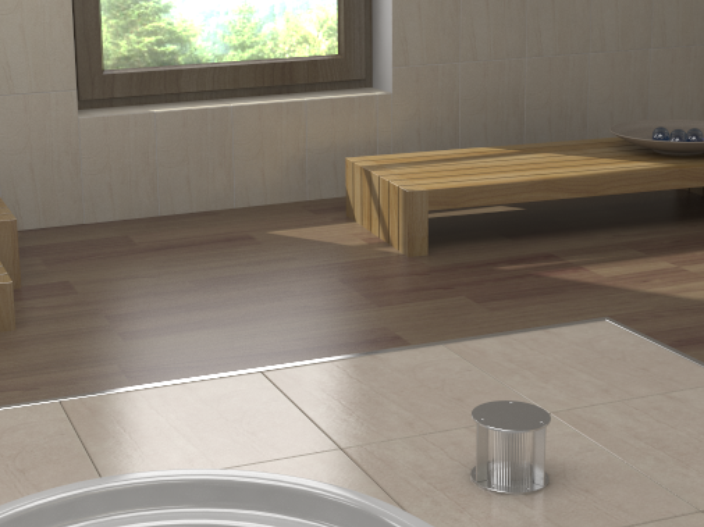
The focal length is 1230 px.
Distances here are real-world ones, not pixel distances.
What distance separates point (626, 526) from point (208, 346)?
128cm

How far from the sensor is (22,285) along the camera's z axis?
12.3ft

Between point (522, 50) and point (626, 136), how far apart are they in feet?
2.59

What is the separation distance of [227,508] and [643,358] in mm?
1220

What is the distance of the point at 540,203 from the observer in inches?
188

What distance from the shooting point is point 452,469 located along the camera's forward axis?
2.53 metres

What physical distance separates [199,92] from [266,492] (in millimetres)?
2628

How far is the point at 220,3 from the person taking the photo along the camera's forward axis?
472 centimetres

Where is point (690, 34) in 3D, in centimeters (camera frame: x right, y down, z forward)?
(144, -99, 542)

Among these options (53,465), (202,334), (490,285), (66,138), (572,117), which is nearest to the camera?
(53,465)

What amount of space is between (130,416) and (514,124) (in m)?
2.82

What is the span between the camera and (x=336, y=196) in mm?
4918

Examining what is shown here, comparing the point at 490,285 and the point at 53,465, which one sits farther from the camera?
the point at 490,285

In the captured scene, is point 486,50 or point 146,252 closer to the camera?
point 146,252

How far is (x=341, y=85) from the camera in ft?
16.4

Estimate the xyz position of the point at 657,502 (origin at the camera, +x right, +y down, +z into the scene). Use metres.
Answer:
(0.56, 0.44, 2.40)

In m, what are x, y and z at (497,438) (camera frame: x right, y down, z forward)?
(0.27, 0.33, 2.43)

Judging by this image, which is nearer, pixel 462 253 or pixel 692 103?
pixel 462 253

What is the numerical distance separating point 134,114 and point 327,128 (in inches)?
30.9

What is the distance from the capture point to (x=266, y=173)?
4769 mm

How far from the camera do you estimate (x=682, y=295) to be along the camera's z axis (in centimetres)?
365

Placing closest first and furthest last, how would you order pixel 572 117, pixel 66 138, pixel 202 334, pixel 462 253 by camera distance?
pixel 202 334 < pixel 462 253 < pixel 66 138 < pixel 572 117

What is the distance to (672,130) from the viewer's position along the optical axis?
4.79 meters
